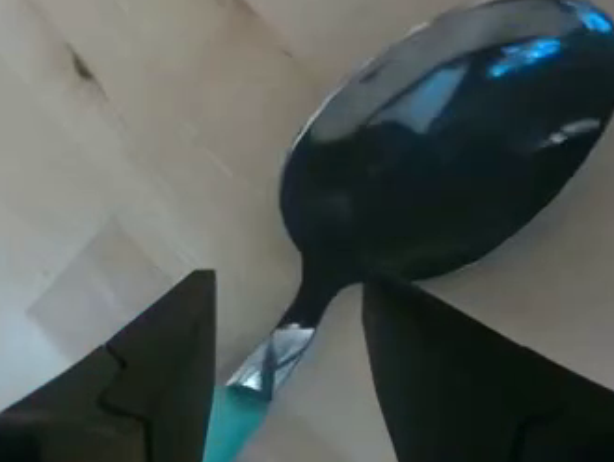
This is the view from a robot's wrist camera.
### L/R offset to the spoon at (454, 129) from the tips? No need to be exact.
2 centimetres right

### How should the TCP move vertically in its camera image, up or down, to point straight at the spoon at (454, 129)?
up

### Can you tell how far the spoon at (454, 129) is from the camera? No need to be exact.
9 centimetres

